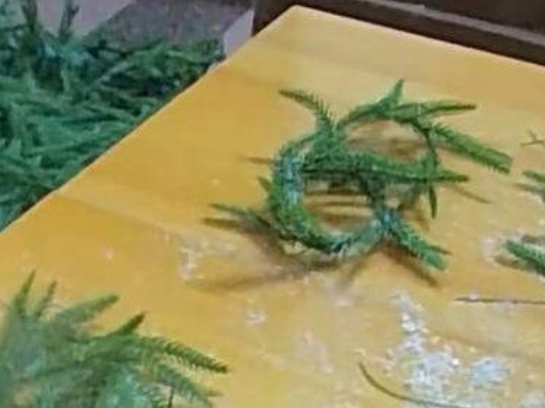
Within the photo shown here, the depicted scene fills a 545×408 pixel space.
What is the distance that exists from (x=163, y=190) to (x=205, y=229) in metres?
0.045

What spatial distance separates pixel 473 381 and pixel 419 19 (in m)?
0.382

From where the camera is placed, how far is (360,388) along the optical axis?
0.422 m

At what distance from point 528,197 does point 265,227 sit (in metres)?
0.159

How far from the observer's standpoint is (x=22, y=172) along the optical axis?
2.518ft

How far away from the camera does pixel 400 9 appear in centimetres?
73.8

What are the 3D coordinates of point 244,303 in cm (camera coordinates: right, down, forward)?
(-1.4, 5.0, 47.2)

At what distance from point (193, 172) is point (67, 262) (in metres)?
0.102

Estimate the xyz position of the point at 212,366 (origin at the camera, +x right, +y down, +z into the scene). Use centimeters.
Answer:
(-2.7, 7.4, 42.4)

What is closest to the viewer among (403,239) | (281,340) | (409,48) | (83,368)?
(83,368)

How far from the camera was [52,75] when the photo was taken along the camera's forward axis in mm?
1000

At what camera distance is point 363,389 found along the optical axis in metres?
0.421

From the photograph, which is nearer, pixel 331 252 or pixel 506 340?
pixel 506 340

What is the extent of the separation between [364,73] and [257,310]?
0.809 feet

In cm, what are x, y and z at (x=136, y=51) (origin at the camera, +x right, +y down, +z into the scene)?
(-14.5, -16.5, 100.4)

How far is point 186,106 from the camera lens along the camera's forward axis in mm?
635

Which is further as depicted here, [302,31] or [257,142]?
[302,31]

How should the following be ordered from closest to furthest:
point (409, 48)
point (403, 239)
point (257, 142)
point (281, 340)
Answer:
point (281, 340), point (403, 239), point (257, 142), point (409, 48)

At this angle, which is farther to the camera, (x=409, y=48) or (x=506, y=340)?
(x=409, y=48)

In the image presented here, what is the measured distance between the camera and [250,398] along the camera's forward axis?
41.6 cm

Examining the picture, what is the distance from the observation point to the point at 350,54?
0.674 metres

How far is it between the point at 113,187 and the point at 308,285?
14.5cm

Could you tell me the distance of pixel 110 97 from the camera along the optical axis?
38.47 inches
